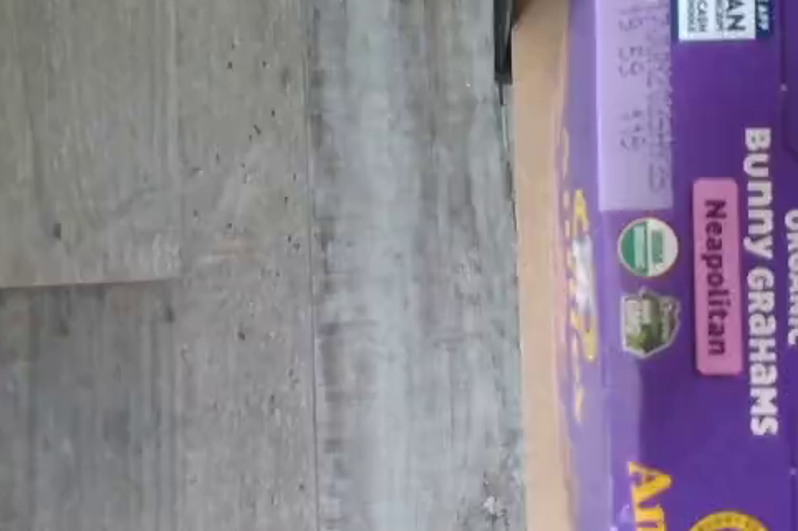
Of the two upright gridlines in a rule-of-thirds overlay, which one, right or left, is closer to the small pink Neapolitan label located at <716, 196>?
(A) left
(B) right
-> B
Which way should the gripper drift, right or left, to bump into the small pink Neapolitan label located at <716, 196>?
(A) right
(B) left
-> A
